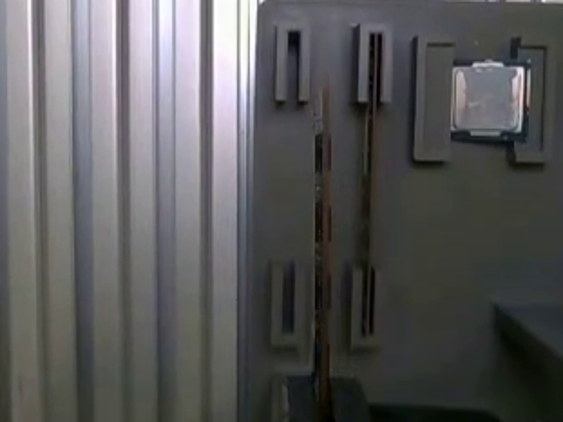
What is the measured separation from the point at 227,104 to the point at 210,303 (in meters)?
0.10

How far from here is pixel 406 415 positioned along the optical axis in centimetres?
31.8

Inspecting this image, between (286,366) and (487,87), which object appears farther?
(286,366)

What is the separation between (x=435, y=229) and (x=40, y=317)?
0.19 meters

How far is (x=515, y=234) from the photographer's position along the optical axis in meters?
0.34

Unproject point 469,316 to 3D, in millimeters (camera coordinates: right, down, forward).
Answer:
(90, 50, 345)

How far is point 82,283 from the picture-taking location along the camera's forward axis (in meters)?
0.34

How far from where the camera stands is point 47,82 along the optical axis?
33.2 centimetres

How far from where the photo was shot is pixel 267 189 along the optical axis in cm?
33.6

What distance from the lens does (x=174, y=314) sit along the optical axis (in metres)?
0.35

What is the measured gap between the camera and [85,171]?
33.8 cm

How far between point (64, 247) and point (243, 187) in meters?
0.09

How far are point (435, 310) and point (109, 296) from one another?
15.6 cm

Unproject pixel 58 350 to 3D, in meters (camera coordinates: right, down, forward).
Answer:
(-0.108, 0.067, 0.347)

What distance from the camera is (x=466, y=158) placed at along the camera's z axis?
13.23 inches

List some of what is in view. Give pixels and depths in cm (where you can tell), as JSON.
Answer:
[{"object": "flat grey fixture plate", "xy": [449, 261], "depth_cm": 34.2}, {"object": "square silver processor chip", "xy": [486, 98], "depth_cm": 32.5}, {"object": "long dark-blue ram stick", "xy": [323, 245]}]
